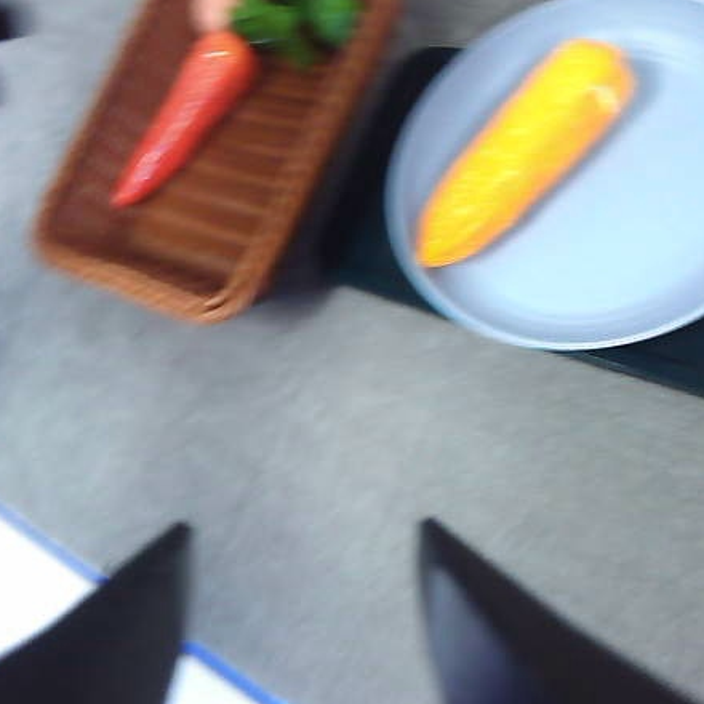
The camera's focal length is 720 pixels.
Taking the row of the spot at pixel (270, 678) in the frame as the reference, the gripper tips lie above it.
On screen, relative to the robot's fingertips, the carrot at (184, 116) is higher.
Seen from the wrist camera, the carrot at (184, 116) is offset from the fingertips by 77 mm left.
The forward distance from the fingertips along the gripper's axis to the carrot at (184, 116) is 402 mm.
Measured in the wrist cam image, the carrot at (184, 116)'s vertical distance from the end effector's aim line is 55 mm up.
